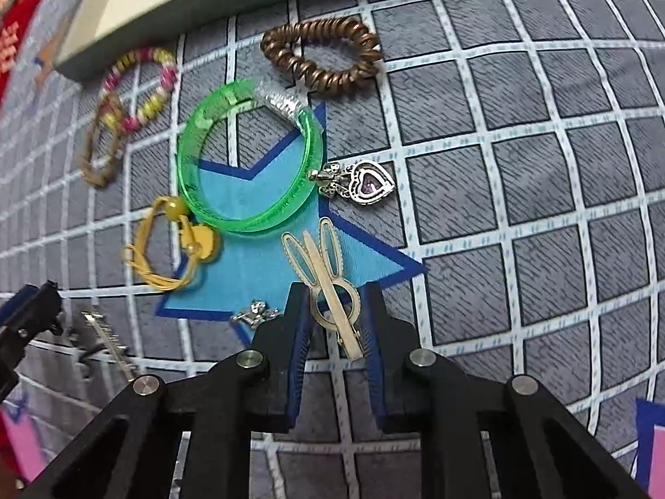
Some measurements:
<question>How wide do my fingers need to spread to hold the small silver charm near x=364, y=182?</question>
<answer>1.5 centimeters</answer>
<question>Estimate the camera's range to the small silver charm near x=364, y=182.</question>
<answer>14.2 centimeters</answer>
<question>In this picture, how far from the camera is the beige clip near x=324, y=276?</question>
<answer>13.0 centimeters</answer>
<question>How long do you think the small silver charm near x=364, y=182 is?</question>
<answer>3.2 centimeters</answer>
